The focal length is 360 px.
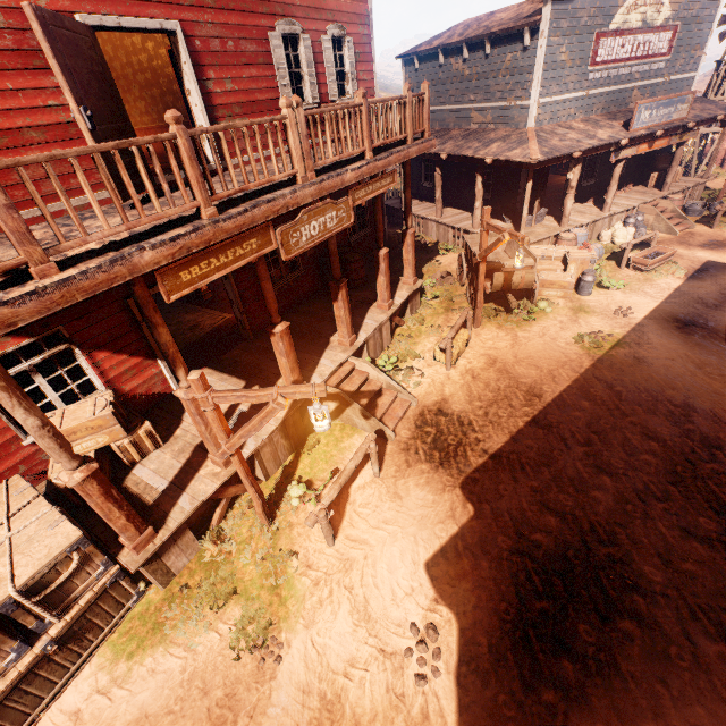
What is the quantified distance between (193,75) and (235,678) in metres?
9.94

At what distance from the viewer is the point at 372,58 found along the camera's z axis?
37.5 feet

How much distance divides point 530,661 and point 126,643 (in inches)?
217

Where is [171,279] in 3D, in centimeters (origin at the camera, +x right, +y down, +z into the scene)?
(-225, -98, 427)

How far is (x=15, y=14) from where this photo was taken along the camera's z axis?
4.89m

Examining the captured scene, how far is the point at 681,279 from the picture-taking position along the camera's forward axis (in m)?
11.8

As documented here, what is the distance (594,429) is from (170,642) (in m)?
8.18

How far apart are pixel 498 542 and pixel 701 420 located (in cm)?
512

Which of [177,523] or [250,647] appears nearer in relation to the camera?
[250,647]

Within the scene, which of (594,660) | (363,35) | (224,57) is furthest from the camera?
(363,35)

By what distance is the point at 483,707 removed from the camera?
428 centimetres

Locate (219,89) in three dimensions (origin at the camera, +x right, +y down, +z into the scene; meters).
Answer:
(-2.96, -5.65, 7.49)

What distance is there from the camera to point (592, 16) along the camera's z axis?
12.1 m

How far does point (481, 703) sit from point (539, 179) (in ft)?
49.0

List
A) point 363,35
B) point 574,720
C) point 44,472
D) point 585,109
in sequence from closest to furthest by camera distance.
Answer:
point 574,720 < point 44,472 < point 363,35 < point 585,109

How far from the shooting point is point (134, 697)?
185 inches

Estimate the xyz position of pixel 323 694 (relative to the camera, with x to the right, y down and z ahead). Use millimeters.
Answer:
(-488, 4138, 4527)

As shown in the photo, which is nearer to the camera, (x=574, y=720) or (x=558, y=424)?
(x=574, y=720)

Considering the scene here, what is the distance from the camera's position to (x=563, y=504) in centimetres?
616

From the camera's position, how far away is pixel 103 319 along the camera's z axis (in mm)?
6664

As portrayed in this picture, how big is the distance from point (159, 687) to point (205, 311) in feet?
30.0

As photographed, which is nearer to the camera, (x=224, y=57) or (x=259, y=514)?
(x=259, y=514)

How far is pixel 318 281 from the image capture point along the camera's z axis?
11711 millimetres
